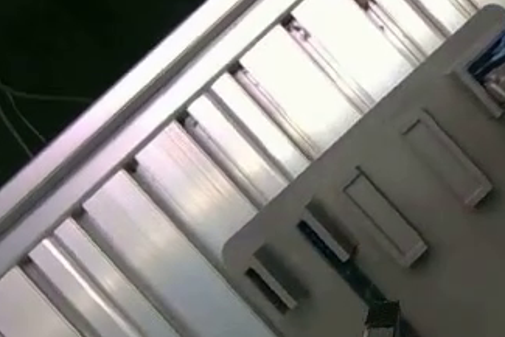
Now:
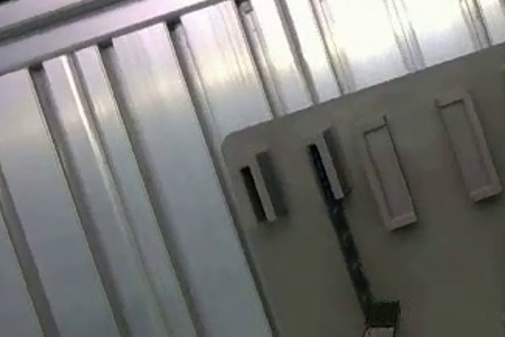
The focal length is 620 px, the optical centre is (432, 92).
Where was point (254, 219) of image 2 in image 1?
[278, 313]
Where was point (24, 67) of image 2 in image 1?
[14, 265]
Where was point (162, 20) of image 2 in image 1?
[120, 168]
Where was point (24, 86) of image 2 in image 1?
[22, 284]
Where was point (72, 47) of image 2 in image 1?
[49, 227]
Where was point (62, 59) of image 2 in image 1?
[46, 243]
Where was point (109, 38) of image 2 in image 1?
[79, 204]
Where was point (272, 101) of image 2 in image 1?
[251, 197]
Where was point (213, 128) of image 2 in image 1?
[210, 246]
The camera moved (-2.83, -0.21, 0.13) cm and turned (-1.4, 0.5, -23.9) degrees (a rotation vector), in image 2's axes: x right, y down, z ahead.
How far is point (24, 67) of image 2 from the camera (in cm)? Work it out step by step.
Same point in image 1: (14, 265)
Lens distortion: too large to triangulate
Depth by eye ≈ 33.5 cm
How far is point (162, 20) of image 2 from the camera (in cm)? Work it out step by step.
Same point in image 1: (120, 168)
Lens distortion: small
Without the rotation = (120, 168) rotated by (1.4, -0.5, 23.9) degrees = (112, 19)
Disparity in x = 112 - 162 = -50 px
Pixels from centre = 112 - 432 = -320 px
Depth = (focal length × move right - pixels from centre × move ahead) / disparity = (620 × (-2.83) - (-320) × 0.13) / (-50) = (-1754.6 - (-41.6)) / (-50) = -1713 / (-50) = 34.3 cm
